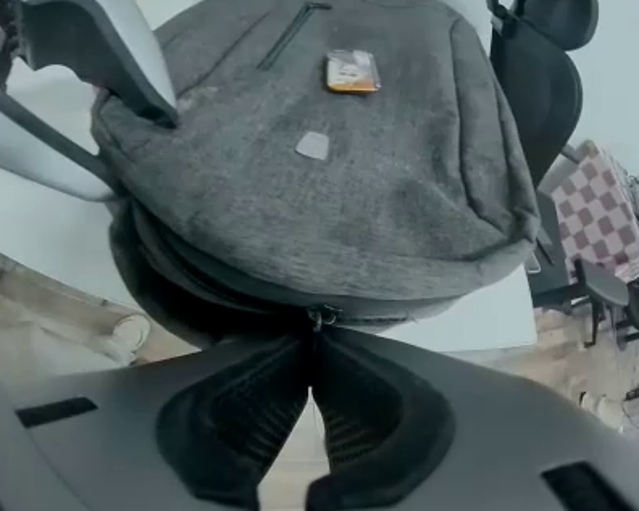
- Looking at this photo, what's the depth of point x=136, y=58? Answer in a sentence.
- The scene depth at point x=136, y=58 is 7 cm.
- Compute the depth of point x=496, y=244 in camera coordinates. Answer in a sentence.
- The picture puts point x=496, y=244 at a depth of 12 cm.
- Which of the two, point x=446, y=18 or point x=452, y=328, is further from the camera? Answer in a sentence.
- Comparing point x=446, y=18 with point x=452, y=328, the object at greater depth is point x=446, y=18.
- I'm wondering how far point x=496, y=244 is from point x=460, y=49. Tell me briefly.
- Straight-line distance, point x=460, y=49 to point x=496, y=244: 22 cm.
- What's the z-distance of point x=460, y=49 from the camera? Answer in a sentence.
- From where the picture was taken, point x=460, y=49 is about 18 cm away.
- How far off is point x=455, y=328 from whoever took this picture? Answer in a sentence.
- In this image, the depth of point x=455, y=328 is roughly 17 cm.
